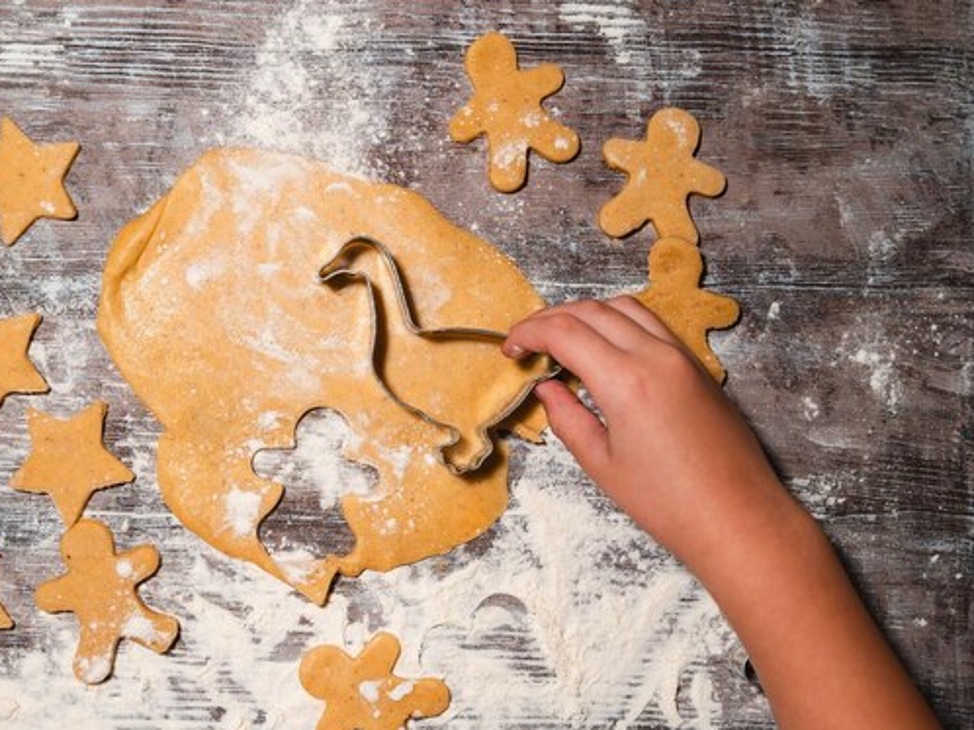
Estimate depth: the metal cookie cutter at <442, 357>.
I'd say 76.4 cm.
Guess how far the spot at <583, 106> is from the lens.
Depth: 77.8 cm.
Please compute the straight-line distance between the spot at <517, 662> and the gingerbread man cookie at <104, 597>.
Straight line: 21.7 cm.
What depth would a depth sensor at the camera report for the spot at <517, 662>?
That's 76.3 cm.
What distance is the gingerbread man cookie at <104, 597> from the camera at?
75.2 cm, roughly.
